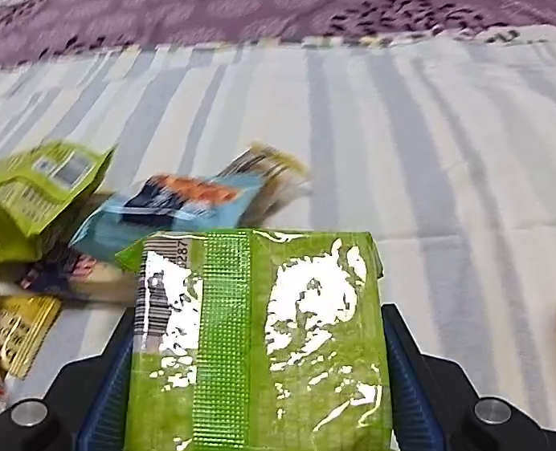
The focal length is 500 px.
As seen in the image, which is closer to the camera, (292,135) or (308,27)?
(292,135)

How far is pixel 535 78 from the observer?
0.449m

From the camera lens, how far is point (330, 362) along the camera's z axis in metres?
0.101

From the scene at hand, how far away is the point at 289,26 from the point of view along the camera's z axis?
728 millimetres

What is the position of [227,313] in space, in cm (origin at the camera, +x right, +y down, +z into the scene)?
(-1.1, 1.9, 10.6)

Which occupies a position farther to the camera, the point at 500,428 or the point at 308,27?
the point at 308,27

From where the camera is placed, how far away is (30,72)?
673 mm

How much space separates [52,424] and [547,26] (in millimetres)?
866

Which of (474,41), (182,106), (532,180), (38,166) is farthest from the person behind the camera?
(474,41)

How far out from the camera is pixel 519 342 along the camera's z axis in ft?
0.744

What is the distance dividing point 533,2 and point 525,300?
2.522ft

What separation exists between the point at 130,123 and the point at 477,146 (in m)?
0.294

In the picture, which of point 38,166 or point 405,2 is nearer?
point 38,166

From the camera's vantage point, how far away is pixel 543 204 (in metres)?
0.292

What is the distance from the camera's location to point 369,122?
15.26 inches

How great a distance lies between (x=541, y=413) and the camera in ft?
0.648

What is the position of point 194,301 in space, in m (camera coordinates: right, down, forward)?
(-0.018, 0.017, 0.108)

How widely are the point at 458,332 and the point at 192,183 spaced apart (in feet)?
0.560

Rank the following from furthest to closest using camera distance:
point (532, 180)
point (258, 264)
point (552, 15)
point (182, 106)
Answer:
point (552, 15) > point (182, 106) > point (532, 180) > point (258, 264)

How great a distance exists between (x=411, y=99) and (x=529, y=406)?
0.290m

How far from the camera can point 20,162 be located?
0.283m

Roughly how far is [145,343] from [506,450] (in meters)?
0.074

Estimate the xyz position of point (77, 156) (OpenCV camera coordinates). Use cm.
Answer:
(-12.6, -4.2, 29.0)
